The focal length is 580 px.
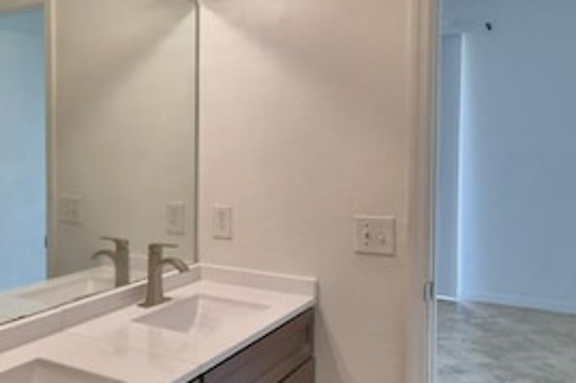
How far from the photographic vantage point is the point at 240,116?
2.12m

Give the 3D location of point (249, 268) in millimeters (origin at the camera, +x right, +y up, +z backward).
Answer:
(-158, -275, -2147)

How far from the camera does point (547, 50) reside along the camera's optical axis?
16.5ft

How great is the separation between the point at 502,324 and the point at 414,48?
3.51 metres

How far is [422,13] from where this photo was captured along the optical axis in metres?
1.87

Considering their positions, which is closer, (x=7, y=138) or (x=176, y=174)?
(x=7, y=138)

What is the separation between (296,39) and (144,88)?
55 cm

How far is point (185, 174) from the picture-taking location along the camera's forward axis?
2158 millimetres

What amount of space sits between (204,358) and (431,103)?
3.44 ft

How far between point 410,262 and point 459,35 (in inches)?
152

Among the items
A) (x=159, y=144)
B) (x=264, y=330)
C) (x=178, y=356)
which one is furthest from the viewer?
(x=159, y=144)

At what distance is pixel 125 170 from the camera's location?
1.92 m

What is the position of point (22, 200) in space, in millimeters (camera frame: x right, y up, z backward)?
(-751, -25, -1530)

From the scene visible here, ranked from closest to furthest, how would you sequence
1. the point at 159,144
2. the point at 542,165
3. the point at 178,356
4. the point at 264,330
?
1. the point at 178,356
2. the point at 264,330
3. the point at 159,144
4. the point at 542,165

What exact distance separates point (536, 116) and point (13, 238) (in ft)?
14.9

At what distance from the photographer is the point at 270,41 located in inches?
81.3

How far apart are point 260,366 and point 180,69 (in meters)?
1.08

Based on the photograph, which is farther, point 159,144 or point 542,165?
point 542,165

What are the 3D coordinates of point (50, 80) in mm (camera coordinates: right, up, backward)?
(-709, 332, -1613)

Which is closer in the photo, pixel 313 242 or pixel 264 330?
pixel 264 330

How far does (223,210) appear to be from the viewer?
2.16 m

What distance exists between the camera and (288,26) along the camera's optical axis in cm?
203

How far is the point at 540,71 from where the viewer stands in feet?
16.6
